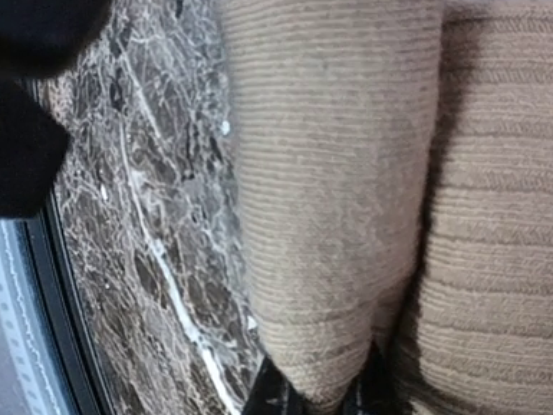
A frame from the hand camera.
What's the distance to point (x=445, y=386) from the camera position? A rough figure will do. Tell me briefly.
It's roughly 66 mm from the lens.
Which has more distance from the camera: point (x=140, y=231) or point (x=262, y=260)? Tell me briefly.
That would be point (x=140, y=231).
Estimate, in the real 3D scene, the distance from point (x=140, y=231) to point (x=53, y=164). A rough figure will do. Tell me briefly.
About 81 mm.
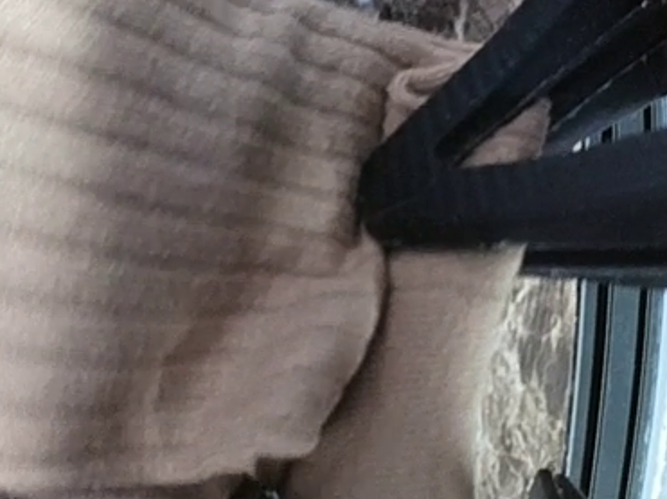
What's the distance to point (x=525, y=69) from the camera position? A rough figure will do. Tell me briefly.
It's roughly 86 mm from the lens.
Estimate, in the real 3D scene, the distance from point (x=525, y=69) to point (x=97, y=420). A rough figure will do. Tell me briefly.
About 80 mm.
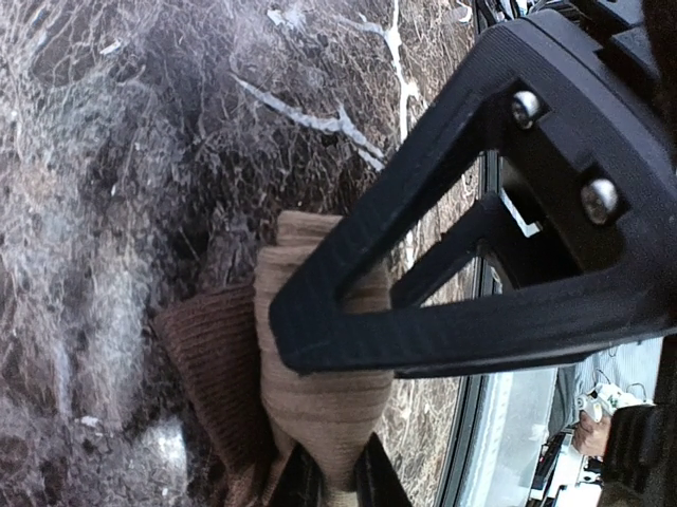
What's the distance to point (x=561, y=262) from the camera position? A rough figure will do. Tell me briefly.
It's roughly 101 mm from the lens.
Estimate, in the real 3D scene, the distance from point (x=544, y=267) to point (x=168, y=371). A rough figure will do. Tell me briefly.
About 111 mm.
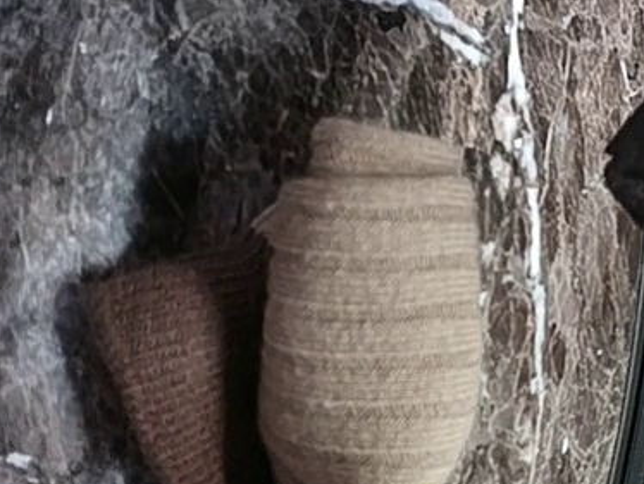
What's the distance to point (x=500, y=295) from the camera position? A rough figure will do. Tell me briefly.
It's roughly 144 mm from the lens.
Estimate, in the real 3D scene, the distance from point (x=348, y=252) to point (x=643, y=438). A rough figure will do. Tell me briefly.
About 202 mm.
